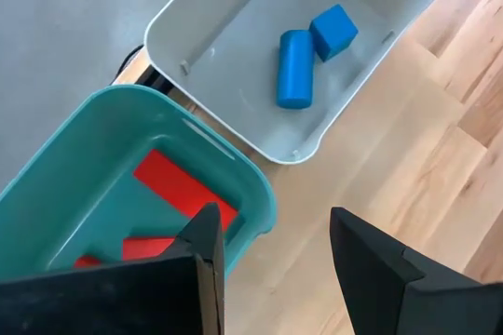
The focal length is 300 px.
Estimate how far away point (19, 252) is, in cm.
22.8
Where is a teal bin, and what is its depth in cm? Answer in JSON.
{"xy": [87, 177], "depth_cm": 24.3}
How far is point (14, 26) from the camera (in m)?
1.08
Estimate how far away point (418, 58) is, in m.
0.29
